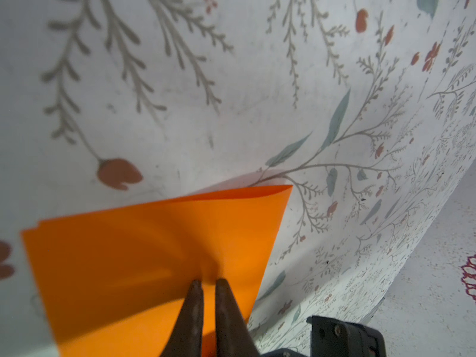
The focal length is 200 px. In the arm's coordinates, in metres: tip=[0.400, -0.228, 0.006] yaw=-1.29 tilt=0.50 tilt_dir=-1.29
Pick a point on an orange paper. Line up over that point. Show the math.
Orange paper: at (143, 262)
Where the gripper would land: (206, 285)
Gap right in the image ≈ -0.025 m
Gap up in the image ≈ 0.028 m
Image right, in the arm's axes = (cos(yaw), sin(yaw)) = (cos(-1.29), sin(-1.29)) = (0.277, -0.961)
Image up, in the arm's axes = (-sin(yaw), cos(yaw)) = (0.961, 0.277)
Move = gap right × image right + gap up × image up = -0.025 × (0.277, -0.961) + 0.028 × (0.961, 0.277) = (0.020, 0.032) m
Target = tip + move = (0.400, -0.228) + (0.020, 0.032) = (0.420, -0.196) m
Length of the move = √(0.020² + 0.032²) = 0.038 m
Lined up already (within 0.02 m)? 0.038 ≥ 0.02, so no
